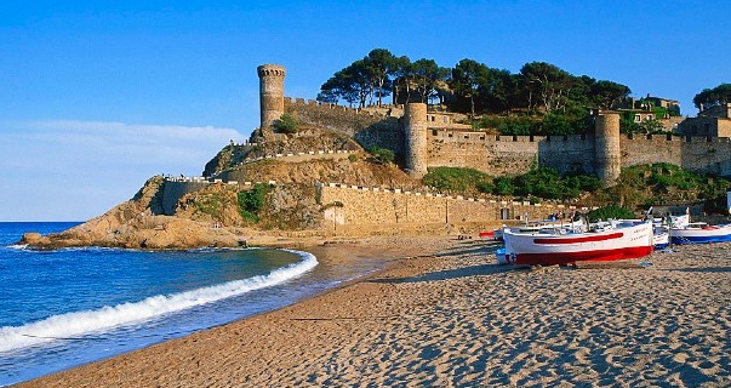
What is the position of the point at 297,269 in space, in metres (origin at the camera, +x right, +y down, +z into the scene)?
(-2.65, 2.96, 25.43)

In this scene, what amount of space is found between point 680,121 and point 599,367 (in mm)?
62363

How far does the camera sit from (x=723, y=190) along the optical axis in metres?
49.9

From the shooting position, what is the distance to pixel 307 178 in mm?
49513

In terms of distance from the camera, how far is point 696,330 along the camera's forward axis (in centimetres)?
863

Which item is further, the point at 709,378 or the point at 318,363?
the point at 318,363

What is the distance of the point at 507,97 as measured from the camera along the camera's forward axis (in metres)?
68.2

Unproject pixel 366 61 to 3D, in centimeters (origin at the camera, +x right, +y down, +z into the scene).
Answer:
(13, -1435, 7024)

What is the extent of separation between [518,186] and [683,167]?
525 inches

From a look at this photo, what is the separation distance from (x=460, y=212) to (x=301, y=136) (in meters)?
16.6

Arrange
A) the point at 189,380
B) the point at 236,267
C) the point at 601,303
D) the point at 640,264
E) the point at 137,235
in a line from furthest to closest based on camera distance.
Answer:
1. the point at 137,235
2. the point at 236,267
3. the point at 640,264
4. the point at 601,303
5. the point at 189,380

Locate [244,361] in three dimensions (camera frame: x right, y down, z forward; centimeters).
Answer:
(-193, 267, 1035)

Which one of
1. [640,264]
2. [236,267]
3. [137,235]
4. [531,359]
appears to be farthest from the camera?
[137,235]

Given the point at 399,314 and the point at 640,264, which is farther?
the point at 640,264

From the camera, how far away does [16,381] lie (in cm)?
1024

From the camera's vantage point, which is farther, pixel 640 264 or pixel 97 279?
pixel 97 279

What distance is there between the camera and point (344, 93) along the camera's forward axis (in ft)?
247

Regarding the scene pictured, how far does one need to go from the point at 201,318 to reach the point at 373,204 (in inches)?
1239

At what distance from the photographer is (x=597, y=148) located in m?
52.3

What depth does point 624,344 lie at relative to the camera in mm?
8251

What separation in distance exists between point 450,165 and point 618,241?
124 ft

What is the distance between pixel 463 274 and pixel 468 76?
5303 centimetres

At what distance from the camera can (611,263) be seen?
17.0 m
